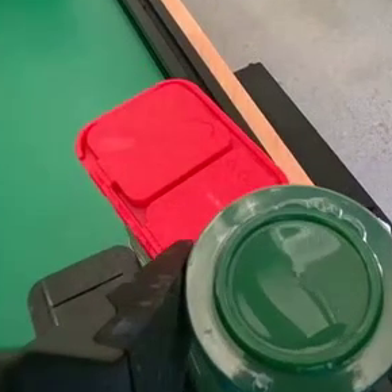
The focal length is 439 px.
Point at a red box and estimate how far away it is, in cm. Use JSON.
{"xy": [171, 169], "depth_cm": 13.7}
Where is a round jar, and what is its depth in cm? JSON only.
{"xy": [299, 284], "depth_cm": 8.5}
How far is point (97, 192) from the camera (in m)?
0.231
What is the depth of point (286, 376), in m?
0.078
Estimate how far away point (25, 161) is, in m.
0.241
